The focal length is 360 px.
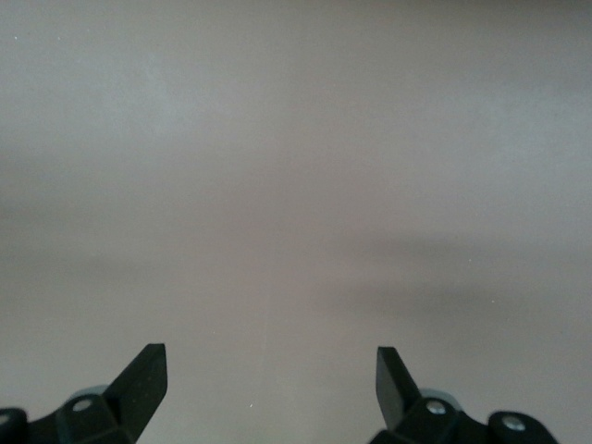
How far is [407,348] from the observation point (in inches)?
22.48

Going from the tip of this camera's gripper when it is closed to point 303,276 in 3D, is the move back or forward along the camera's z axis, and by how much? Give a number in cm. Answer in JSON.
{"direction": "forward", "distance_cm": 38.8}

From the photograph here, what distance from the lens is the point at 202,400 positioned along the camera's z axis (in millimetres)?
591

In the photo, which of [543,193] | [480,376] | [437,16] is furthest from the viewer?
[480,376]

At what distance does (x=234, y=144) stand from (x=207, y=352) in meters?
0.332

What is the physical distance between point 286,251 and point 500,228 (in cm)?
32.6

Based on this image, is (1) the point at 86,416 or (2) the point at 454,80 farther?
(2) the point at 454,80

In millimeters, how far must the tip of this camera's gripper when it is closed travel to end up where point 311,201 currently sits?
380

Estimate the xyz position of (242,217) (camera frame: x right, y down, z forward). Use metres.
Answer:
(-0.083, -0.008, 0.536)

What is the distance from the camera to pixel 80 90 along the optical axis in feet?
1.664

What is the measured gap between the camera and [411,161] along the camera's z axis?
52.0cm

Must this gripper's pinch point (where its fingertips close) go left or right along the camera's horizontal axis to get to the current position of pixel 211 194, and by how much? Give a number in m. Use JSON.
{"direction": "left", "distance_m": 0.118}

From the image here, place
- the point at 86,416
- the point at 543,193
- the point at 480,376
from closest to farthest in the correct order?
the point at 86,416
the point at 543,193
the point at 480,376

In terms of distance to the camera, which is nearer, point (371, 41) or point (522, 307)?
point (371, 41)

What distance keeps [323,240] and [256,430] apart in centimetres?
34.8

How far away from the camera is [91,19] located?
0.491m

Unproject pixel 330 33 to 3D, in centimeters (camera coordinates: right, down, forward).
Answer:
(4.5, -26.2, 49.1)

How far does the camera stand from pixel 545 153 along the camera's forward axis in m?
0.517

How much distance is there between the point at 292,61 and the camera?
0.498m

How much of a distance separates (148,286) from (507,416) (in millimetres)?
545

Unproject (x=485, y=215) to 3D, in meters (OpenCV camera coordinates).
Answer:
(0.280, -0.011, 0.533)

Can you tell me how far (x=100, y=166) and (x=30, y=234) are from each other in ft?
0.515

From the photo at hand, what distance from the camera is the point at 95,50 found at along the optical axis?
49.8 cm

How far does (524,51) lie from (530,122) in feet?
0.321

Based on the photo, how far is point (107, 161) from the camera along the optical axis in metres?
0.524

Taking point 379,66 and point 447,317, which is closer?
point 379,66

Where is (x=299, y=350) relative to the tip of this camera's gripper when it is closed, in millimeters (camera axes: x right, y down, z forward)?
(12, 144, 410)
